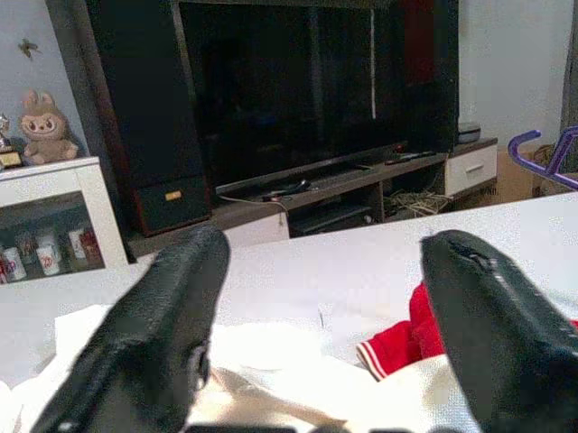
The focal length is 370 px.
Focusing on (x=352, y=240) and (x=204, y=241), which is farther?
(x=352, y=240)

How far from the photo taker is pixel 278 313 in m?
0.433

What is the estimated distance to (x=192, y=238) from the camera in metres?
0.089

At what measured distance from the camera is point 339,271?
51.6 cm

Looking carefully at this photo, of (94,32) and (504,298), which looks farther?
(94,32)

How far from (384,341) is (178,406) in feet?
0.905

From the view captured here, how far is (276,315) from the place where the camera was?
1.407ft

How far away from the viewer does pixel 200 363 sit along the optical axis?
8.0cm

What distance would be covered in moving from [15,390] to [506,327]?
39.5 centimetres

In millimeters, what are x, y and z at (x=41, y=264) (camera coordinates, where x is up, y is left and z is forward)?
(-144, 740, 1087)

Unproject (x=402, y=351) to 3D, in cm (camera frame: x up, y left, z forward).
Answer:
(-11.2, -9.2, 30.4)

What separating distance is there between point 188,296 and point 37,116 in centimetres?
141.4

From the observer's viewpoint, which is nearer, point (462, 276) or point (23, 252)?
point (462, 276)

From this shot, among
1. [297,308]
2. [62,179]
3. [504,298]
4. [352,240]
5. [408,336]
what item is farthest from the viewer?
[62,179]

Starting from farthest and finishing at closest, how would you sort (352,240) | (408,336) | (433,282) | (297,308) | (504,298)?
(352,240), (297,308), (408,336), (433,282), (504,298)

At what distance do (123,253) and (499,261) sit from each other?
1.197 m

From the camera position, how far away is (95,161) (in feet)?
3.470

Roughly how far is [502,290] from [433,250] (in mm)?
23

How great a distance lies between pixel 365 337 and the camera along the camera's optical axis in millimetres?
361

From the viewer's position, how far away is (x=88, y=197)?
105.3cm

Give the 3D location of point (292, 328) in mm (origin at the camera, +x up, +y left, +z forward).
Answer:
(-122, -1, 397)

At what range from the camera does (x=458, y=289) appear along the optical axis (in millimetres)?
81

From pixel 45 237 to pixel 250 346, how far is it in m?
1.037
